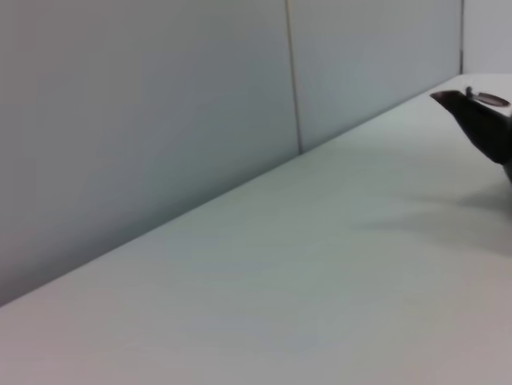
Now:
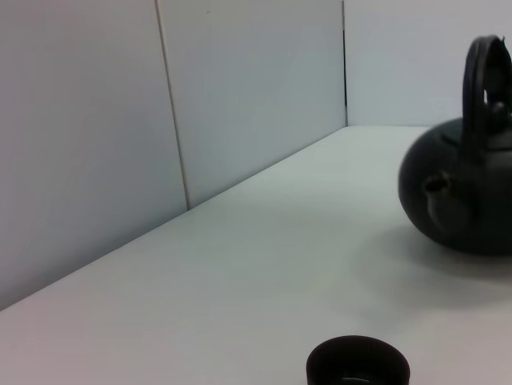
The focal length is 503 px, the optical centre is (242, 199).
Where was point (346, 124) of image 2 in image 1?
[461, 72]
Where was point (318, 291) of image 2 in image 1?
[455, 227]
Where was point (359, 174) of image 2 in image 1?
hidden
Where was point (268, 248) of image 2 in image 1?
[392, 188]
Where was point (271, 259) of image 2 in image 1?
[397, 198]
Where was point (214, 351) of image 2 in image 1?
[351, 277]
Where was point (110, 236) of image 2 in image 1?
[229, 176]
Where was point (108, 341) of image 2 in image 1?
[243, 265]
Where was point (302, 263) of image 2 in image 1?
[433, 202]
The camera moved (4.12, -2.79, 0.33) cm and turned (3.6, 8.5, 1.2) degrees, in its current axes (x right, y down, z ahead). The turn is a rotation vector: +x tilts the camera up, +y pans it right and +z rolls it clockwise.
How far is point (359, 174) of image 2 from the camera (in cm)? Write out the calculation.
In image 1: hidden, so can't triangulate
Depth by eye ≈ 62.5 cm
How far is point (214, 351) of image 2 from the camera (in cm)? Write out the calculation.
In image 1: (351, 277)
Lens distortion: small
Corrected for the turn = (351, 277) rotated by (-3.6, -8.5, -1.2) degrees = (277, 306)
Parallax in x = 277 - 214 = 63 px
Pixels from centre = 277 - 242 = 35 px
Depth = (focal length * move right - pixels from centre * move ahead) / parallax = (503 * 4.12 - 35 * 0.33) / 63 = (2072.36 - 11.55) / 63 = 2060.81 / 63 = 32.7 cm
